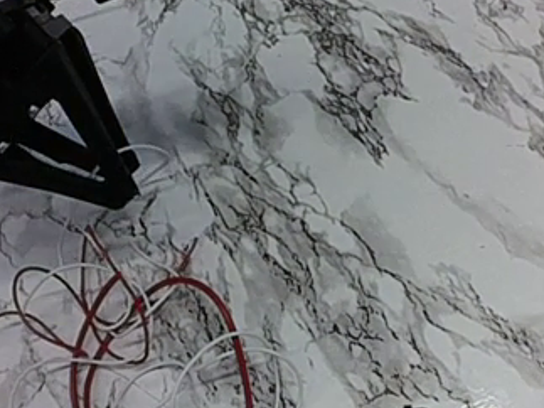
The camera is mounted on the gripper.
Which is nearer to us in this shot, the surface at (204, 26) or the surface at (307, 263)? Answer in a sentence. Answer: Looking at the surface at (204, 26) and the surface at (307, 263), the camera sits closer to the surface at (307, 263).
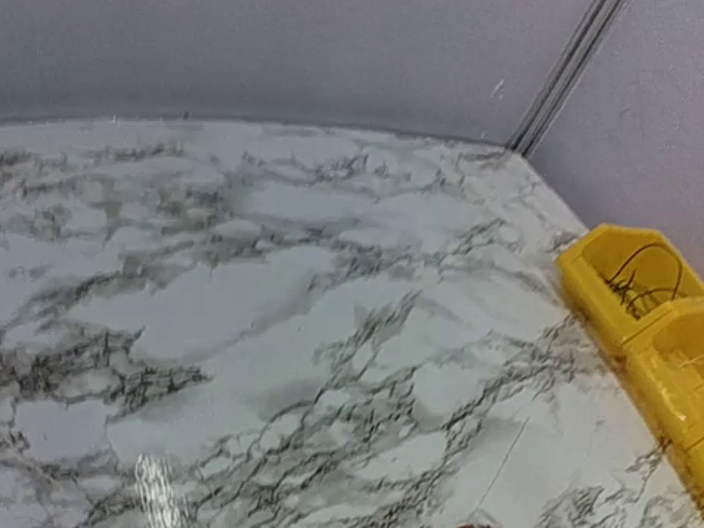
Which is nearer to us in this shot, the surface at (526, 351) or the surface at (19, 310)? Answer in a sentence. Answer: Looking at the surface at (526, 351) and the surface at (19, 310), the camera sits closer to the surface at (19, 310).
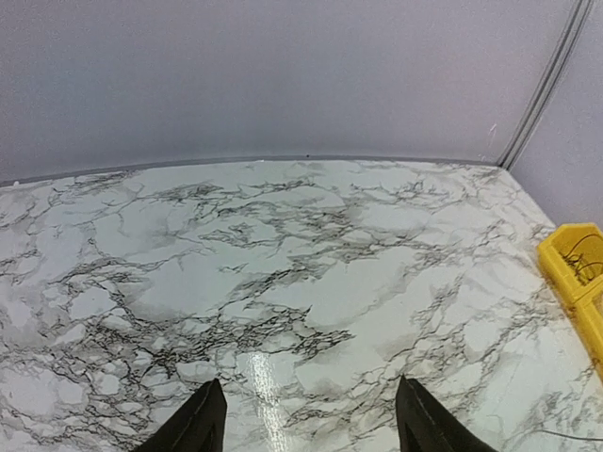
Which is nearer to us in this shot, the surface at (537, 187) or the surface at (375, 190)? Answer in a sentence. Answer: Looking at the surface at (537, 187) and the surface at (375, 190), the camera sits closer to the surface at (375, 190).
